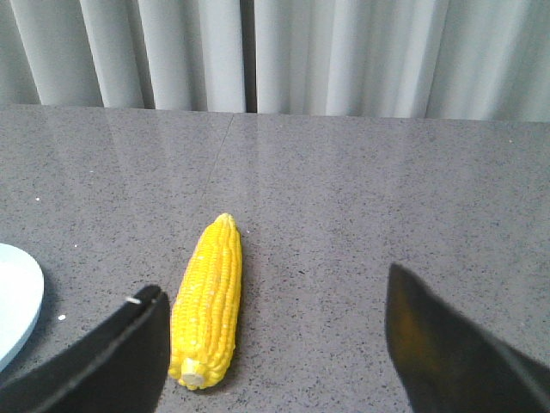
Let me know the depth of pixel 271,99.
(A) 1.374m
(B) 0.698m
B
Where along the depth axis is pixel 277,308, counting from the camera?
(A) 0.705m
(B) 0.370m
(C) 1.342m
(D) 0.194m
B
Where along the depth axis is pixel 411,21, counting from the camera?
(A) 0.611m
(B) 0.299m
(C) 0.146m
A
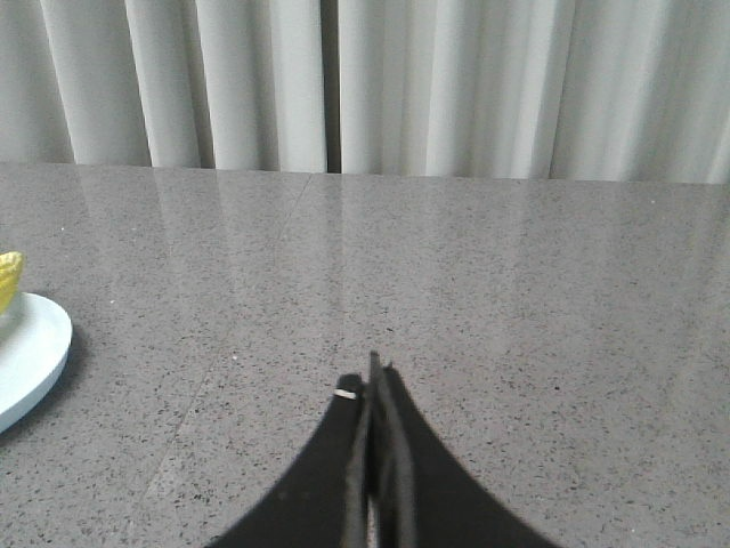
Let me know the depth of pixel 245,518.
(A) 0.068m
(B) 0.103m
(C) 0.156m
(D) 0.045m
A
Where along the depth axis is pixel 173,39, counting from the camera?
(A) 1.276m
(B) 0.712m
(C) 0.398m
B
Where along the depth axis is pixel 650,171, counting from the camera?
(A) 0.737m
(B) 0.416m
A
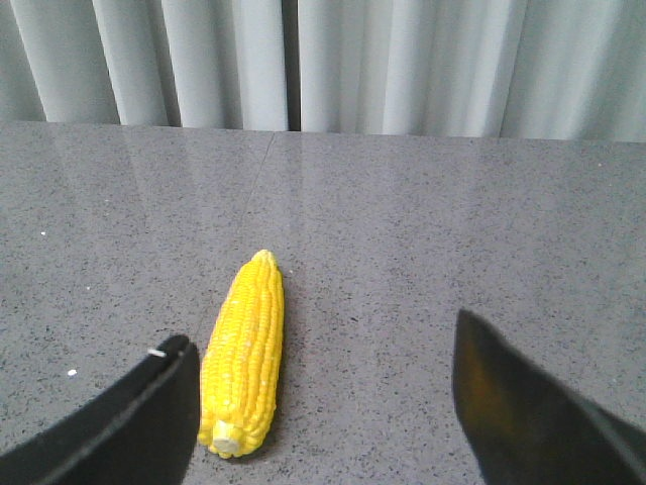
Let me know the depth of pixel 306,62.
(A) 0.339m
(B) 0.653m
B
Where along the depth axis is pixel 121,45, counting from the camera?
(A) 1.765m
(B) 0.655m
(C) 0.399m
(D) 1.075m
B
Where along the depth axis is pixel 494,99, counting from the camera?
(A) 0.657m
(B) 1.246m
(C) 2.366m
A
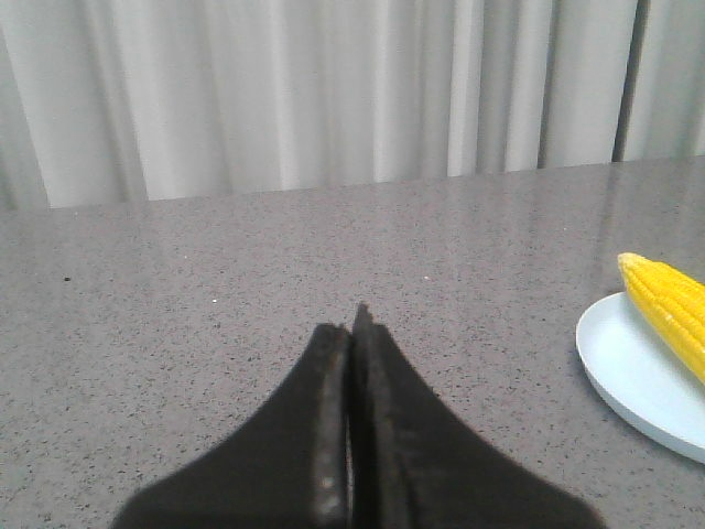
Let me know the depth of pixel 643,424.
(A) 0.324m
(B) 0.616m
A
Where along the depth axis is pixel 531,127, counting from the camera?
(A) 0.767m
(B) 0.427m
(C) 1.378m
A
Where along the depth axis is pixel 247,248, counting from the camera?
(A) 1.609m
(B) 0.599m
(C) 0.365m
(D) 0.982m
B
